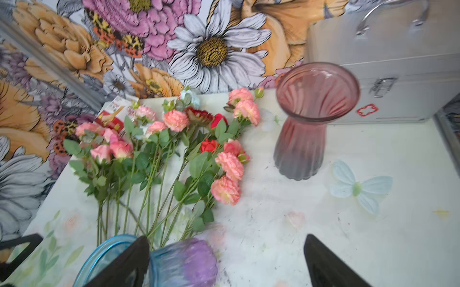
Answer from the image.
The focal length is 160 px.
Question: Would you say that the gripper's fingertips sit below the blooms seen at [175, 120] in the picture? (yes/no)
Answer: Yes.

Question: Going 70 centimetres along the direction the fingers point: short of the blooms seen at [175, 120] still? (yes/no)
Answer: no

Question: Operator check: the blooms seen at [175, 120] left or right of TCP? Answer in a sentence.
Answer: Relative to the end effector, the blooms seen at [175, 120] falls on the left.

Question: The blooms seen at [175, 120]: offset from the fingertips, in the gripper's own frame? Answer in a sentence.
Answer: Move the gripper 14.6 centimetres to the left, 4.4 centimetres down and 37.5 centimetres forward.

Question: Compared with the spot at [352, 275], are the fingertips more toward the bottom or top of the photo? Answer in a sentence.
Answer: The fingertips are closer to the top edge than the spot at [352, 275].

